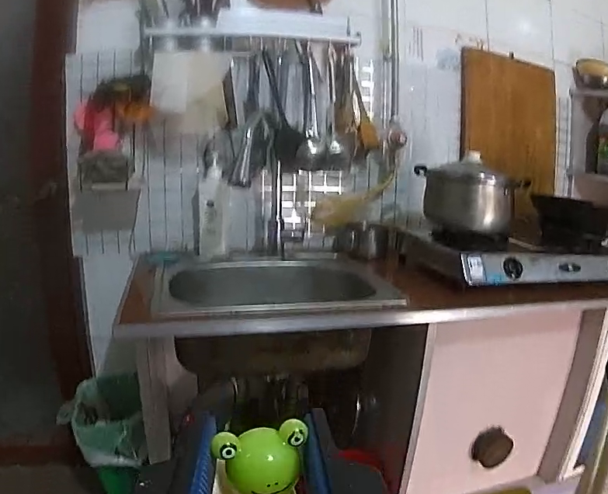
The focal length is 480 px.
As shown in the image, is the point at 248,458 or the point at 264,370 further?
the point at 264,370

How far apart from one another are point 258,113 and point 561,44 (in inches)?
50.88

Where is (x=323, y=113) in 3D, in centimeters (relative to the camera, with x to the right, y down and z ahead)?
(5.9, -38.2, 133.2)

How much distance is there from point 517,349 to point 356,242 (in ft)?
1.805

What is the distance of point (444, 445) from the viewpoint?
1.108m

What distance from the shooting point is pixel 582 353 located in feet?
3.869

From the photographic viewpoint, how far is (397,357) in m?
1.068

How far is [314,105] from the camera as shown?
131.4 centimetres

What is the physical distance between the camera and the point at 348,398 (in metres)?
1.283

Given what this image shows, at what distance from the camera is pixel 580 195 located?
1.689 metres

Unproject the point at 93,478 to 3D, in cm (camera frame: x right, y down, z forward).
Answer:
(-69.3, 75.8, 134.3)

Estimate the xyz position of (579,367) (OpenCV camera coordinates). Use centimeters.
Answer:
(80.4, 31.7, 118.8)

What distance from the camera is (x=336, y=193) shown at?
1.418 m

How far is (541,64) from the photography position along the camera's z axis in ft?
5.183

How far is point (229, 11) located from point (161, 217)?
63.0 cm

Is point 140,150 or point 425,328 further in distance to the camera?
point 140,150

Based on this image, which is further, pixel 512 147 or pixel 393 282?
pixel 512 147

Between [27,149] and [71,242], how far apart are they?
31.4 cm

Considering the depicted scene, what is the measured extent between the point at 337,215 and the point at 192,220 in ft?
1.393

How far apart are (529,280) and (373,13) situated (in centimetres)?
91.9

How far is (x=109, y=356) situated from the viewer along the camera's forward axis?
1373 mm

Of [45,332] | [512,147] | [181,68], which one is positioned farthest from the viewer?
[512,147]

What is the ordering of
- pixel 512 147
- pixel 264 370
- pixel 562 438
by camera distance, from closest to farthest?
pixel 264 370, pixel 562 438, pixel 512 147
